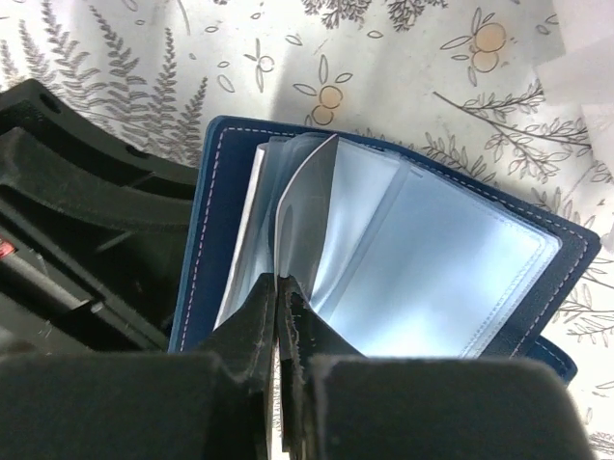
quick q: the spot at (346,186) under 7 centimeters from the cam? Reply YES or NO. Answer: NO.
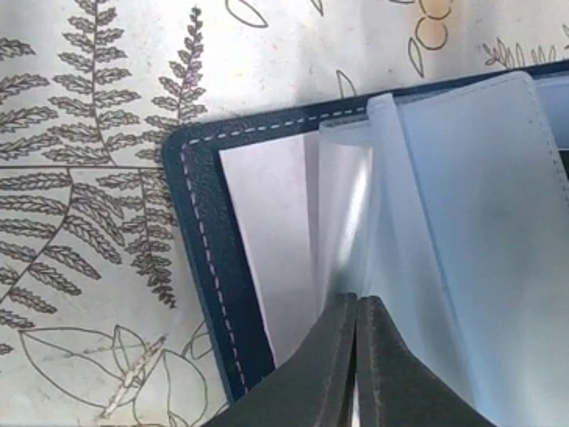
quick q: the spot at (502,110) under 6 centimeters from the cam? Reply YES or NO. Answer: NO.
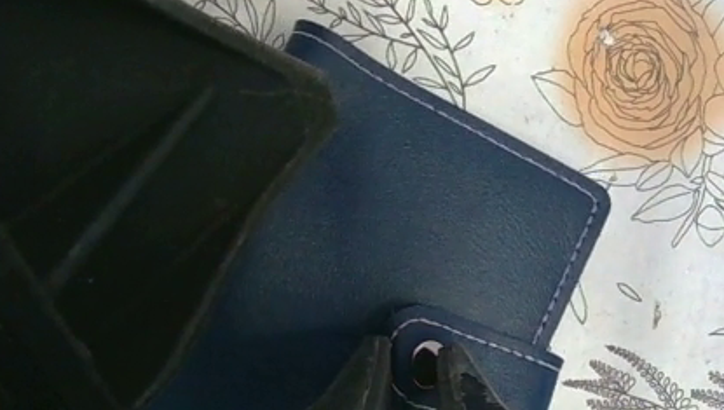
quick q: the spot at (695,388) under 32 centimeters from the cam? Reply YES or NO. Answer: YES.
